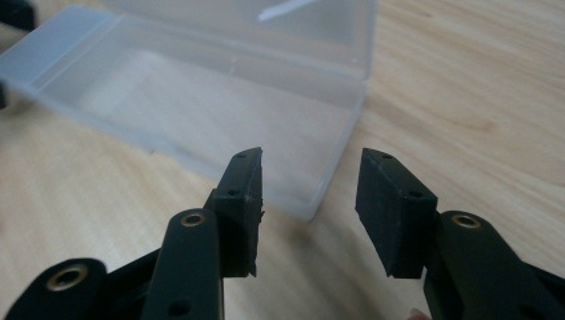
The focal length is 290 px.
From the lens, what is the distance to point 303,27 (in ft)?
0.545

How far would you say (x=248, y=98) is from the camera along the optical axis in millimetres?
170

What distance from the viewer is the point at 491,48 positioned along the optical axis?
0.562 ft

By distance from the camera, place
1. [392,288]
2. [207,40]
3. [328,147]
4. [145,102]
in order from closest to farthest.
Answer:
[392,288], [328,147], [145,102], [207,40]

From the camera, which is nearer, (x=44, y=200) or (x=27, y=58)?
(x=44, y=200)

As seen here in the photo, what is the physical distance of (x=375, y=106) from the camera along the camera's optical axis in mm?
158

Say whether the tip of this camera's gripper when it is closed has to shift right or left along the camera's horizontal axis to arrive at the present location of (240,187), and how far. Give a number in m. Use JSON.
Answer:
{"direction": "left", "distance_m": 0.020}

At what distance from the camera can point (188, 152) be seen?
0.154 metres

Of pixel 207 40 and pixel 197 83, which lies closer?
pixel 197 83

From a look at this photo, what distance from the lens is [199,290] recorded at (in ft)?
0.161

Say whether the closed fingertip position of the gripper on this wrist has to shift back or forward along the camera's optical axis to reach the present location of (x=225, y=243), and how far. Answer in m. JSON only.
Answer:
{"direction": "back", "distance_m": 0.037}

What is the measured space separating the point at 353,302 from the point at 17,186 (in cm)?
18.0

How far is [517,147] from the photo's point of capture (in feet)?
0.447

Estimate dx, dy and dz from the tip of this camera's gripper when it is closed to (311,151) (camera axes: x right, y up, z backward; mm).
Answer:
(6, 11, -34)

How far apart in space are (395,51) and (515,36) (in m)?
0.072

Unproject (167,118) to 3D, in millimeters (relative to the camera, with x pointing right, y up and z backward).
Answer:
(-67, 24, -169)

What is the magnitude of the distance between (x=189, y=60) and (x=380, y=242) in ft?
0.551

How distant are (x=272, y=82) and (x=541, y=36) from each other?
162mm

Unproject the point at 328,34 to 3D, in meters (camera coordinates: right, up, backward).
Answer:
(0.026, 0.071, -0.163)

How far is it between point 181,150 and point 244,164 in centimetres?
7.9

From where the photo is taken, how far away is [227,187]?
76mm

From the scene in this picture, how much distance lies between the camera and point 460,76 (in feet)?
0.532

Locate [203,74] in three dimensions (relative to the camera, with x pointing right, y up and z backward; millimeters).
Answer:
(-50, 55, -185)

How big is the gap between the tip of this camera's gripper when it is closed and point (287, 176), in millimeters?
29

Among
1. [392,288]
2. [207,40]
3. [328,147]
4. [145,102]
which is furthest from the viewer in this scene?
[207,40]

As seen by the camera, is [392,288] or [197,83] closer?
[392,288]

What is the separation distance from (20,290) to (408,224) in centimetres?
15.5
